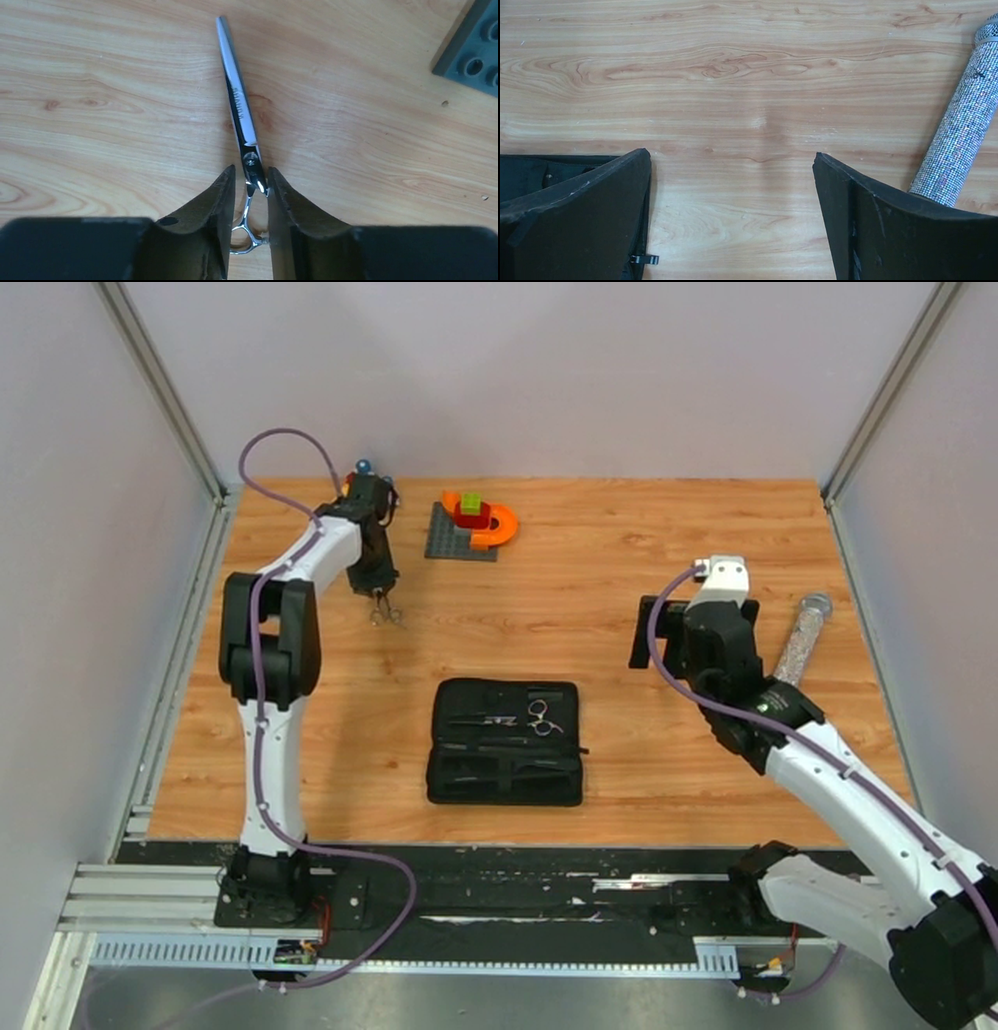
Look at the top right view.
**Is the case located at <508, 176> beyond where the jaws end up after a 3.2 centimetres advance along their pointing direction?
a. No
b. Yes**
b

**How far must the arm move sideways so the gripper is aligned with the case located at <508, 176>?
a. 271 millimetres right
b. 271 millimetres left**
b

